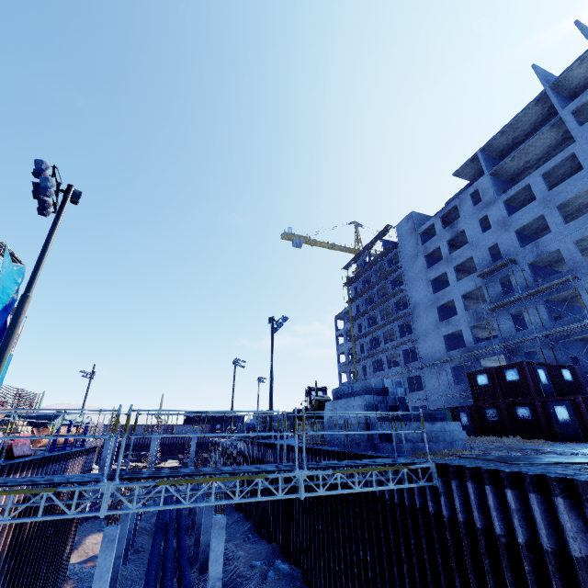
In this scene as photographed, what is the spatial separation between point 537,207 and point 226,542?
40.5m

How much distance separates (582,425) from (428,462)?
659 inches

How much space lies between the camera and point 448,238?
39219 mm

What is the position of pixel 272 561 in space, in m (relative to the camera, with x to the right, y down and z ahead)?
(-1.24, 15.34, 16.84)

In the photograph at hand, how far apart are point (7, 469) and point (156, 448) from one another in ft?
118

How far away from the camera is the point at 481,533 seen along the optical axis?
6.82 meters

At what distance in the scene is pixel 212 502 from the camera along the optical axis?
20.2ft

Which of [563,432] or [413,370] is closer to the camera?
[563,432]

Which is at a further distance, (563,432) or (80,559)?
(80,559)

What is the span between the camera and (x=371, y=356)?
50719mm

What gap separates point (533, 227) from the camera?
31391 millimetres

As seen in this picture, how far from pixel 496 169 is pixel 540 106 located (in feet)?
22.7

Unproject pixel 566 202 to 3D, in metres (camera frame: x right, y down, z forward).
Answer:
(25.91, -8.70, 27.97)

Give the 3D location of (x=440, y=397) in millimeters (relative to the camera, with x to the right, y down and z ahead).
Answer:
(18302, 12909, 36719)

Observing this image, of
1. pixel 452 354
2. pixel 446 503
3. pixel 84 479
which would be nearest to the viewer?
pixel 84 479

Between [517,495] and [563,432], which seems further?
[563,432]

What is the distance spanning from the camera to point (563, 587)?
17.5 ft

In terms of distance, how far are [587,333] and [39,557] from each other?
125 ft

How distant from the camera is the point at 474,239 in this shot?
116 feet

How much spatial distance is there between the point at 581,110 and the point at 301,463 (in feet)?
132

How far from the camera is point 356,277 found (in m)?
58.4

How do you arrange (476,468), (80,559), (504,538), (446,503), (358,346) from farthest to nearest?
(358,346)
(80,559)
(446,503)
(476,468)
(504,538)

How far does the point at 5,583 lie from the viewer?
1013cm
